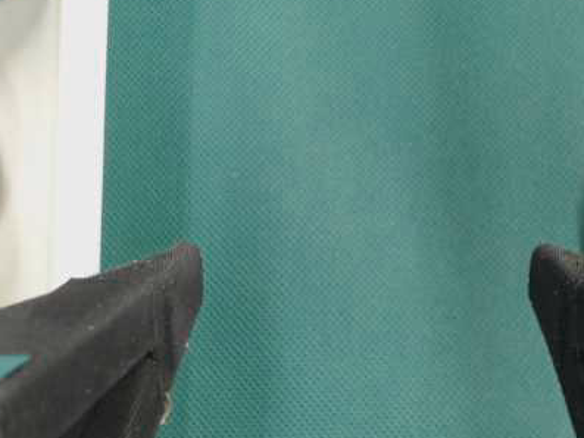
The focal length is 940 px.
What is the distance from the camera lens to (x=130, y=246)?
0.24 meters

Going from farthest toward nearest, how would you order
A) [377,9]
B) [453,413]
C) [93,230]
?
[377,9], [453,413], [93,230]

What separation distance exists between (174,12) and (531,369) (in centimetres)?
13.3

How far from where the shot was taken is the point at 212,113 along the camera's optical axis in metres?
0.25

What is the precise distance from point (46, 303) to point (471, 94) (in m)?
0.15

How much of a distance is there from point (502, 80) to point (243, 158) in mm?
71

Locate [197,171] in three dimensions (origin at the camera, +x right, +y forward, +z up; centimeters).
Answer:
(-2.4, 24.5, 1.2)

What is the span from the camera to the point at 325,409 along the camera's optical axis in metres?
0.23

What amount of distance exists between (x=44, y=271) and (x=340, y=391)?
3.18 inches

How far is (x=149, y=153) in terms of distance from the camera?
246mm

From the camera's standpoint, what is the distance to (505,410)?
0.750ft

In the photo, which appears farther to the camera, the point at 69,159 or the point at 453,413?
the point at 453,413

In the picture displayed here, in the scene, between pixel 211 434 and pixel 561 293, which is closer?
pixel 561 293

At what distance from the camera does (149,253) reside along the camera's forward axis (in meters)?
0.24

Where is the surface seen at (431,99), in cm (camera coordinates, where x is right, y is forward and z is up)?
(3.7, 24.6, 3.2)

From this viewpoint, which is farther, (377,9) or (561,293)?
(377,9)

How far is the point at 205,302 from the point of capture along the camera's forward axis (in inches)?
9.35

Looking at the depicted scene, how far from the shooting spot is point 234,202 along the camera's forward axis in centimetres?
24.3

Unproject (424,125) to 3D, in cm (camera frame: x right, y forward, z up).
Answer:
(3.5, 24.5, 2.5)

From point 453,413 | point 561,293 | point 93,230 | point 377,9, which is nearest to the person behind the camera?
point 561,293

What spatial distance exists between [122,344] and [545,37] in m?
0.16

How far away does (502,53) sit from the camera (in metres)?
0.25

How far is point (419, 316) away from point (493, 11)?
8.5 centimetres
